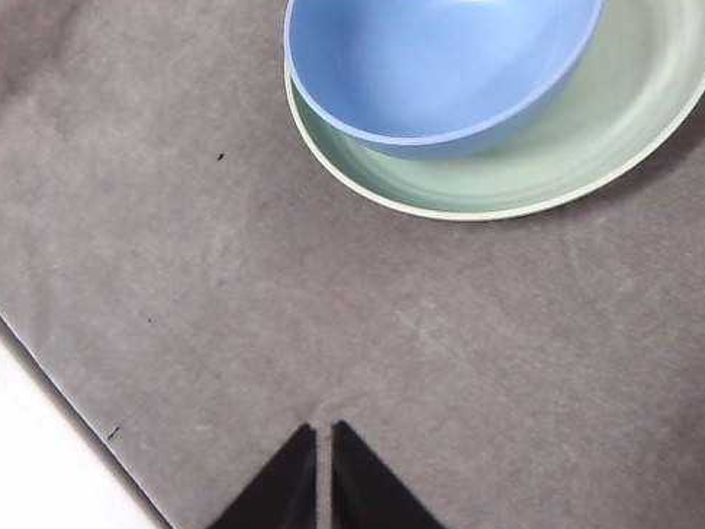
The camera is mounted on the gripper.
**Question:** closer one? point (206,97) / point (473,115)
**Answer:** It's point (473,115).

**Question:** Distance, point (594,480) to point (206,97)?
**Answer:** Looks like 28.3 cm.

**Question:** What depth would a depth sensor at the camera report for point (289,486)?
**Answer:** Around 9.4 cm.

